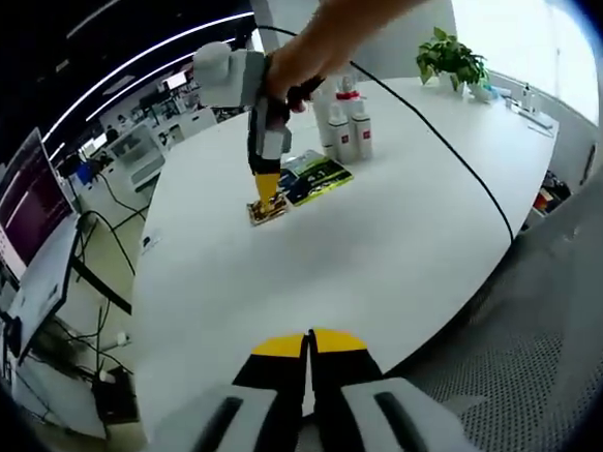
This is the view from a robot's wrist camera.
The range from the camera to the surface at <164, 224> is 39.9 cm.
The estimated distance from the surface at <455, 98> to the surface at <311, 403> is 118.1 cm.
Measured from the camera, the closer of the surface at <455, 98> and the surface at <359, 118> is the surface at <359, 118>.
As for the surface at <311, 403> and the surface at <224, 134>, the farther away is the surface at <224, 134>.
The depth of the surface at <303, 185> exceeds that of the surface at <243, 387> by 31.3 cm.
